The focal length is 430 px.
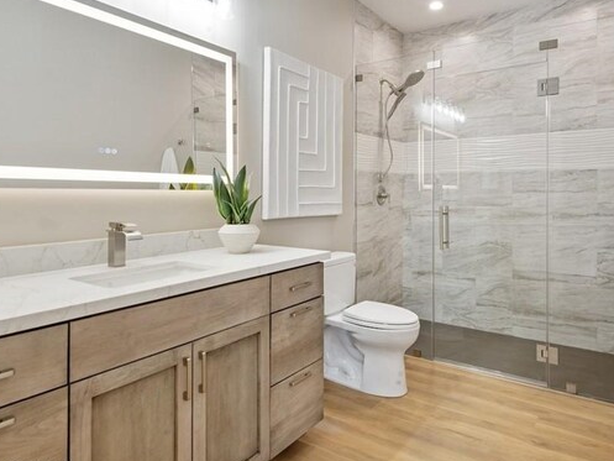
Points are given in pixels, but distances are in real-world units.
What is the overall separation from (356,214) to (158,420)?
2189 mm

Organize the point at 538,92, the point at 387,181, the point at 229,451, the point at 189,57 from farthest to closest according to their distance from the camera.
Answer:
the point at 387,181 > the point at 538,92 > the point at 189,57 > the point at 229,451

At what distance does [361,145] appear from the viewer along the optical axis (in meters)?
3.26

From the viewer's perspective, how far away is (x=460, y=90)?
320cm

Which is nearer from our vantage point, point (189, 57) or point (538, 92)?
point (189, 57)

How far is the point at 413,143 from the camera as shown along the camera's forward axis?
330cm

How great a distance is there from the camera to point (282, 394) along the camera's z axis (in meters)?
1.79

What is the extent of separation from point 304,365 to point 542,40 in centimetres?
286

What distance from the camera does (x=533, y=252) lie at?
9.86 feet

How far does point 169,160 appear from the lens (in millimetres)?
2008

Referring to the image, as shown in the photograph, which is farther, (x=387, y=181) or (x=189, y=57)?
(x=387, y=181)

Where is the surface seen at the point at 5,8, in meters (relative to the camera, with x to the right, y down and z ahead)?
(-1.02, -0.76, 1.51)

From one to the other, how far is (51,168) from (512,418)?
2.42 metres

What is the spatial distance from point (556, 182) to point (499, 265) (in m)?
0.71

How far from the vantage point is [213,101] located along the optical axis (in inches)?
85.9

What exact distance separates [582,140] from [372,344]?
2.03 meters

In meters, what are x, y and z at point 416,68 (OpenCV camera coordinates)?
(0.85, -1.25, 3.20)

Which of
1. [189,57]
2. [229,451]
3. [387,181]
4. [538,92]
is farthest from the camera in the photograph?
[387,181]

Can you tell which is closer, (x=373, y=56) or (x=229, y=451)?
(x=229, y=451)

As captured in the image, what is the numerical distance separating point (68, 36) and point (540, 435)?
8.85ft

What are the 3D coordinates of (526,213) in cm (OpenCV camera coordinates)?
(162, -13, 302)

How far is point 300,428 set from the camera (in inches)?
75.3

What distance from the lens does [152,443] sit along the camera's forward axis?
1.33m
